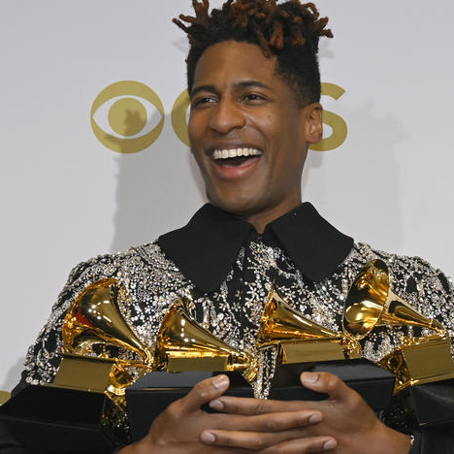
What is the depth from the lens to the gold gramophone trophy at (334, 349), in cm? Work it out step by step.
Opposite edges: (260, 324), (388, 406)
Physical size across the line of sight ≈ 16.2 cm
Size in the image = √((388 - 260)² + (406 - 324)²) = 152 px
Focal length ≈ 3540 px
Distance = focal length × physical size / size in the image = 3540 × 16.2 / 152 = 377.3 cm
